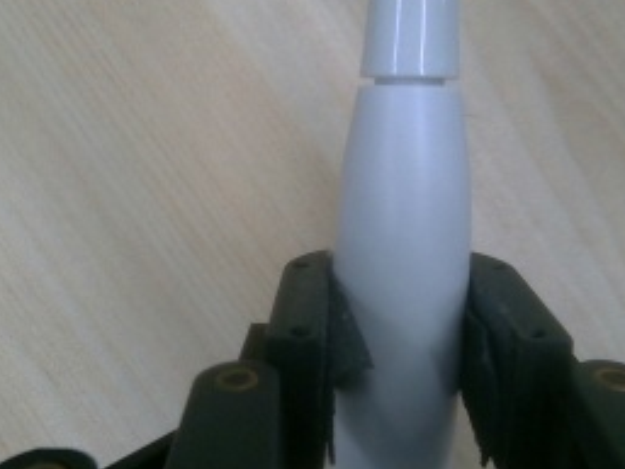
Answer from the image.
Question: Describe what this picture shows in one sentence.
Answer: A dark gripper holds a smooth, pale grey tapered object between its two jaws, above a light wood-grain surface.

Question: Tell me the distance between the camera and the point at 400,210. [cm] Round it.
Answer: Roughly 8 centimetres from the viewpoint.

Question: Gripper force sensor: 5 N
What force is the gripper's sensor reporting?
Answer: The gripper's force sensor reads 5 N.

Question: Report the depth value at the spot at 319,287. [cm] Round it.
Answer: Around 9 centimetres.

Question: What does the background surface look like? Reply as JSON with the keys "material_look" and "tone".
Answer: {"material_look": "wood grain", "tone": "light"}

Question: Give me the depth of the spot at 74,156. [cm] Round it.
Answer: Maybe 16 centimetres.

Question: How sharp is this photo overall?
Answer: Slightly soft and grainy

